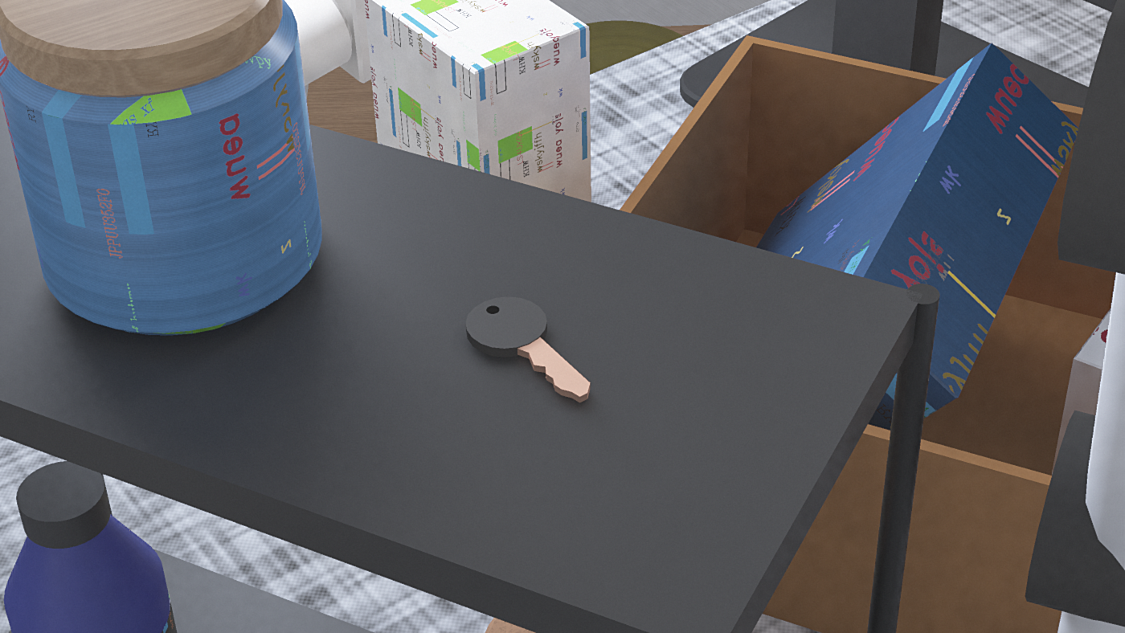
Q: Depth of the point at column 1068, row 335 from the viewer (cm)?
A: 99.6
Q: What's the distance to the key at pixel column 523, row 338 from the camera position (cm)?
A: 57.7
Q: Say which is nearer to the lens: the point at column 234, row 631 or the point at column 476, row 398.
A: point at column 476, row 398
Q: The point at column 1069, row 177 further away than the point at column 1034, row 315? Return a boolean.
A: False
